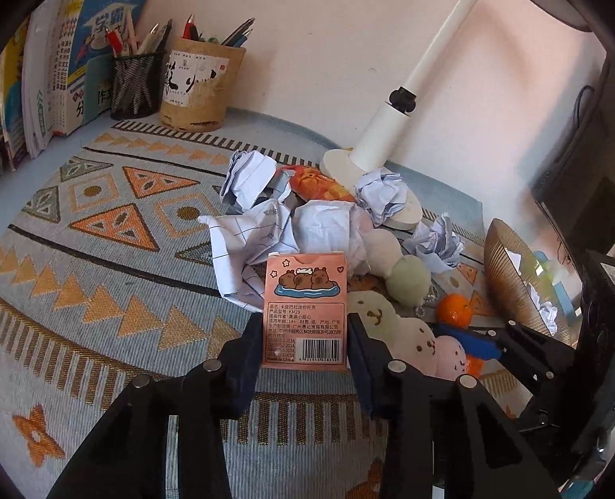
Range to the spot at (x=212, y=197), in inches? Maybe 7.8 inches.
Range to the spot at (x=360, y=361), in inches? Maybe 3.3 inches.
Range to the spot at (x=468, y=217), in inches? Maybe 17.1 inches.
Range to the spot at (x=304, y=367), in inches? Maybe 4.1 inches.
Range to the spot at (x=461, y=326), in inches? Maybe 7.2 inches.
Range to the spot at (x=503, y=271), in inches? Maybe 9.0 inches.
